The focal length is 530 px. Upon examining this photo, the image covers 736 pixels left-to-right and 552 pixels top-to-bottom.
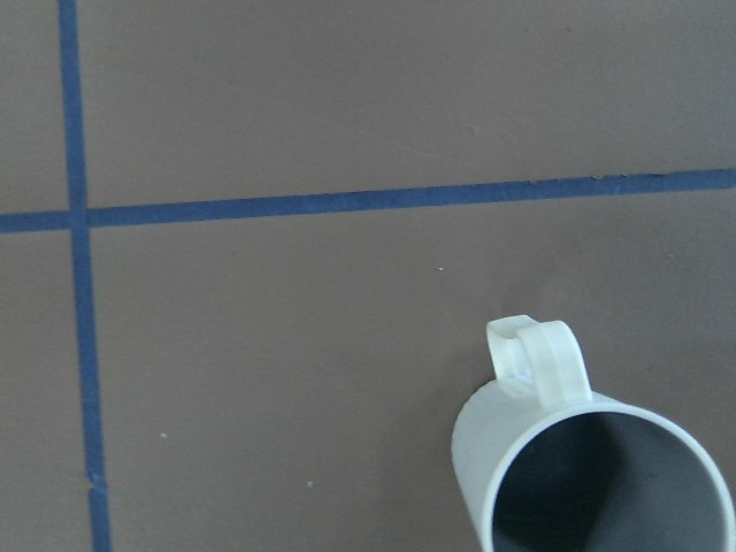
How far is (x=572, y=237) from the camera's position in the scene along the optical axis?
271mm

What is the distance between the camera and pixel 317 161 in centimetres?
27.5

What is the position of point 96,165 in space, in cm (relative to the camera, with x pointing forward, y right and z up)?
(27.7, -14.1, 5.9)

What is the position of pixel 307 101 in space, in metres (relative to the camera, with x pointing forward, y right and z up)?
(0.276, -0.031, 0.091)

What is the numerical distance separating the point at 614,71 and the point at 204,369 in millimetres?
259

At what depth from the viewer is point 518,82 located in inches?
10.77

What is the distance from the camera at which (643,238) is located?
0.270 meters

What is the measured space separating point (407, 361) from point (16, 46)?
26.2 centimetres

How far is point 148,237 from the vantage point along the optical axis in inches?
10.86

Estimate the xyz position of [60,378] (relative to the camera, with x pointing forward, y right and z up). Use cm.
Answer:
(27.5, -15.9, -5.1)

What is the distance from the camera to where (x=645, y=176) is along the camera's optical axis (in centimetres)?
27.1

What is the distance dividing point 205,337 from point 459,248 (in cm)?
13.8

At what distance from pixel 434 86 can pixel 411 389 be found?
0.509ft

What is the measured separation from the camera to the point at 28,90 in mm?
278

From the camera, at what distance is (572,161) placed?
0.892 feet

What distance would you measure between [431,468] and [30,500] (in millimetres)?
207

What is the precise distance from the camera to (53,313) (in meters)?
0.276

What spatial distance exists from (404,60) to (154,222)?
0.503 ft
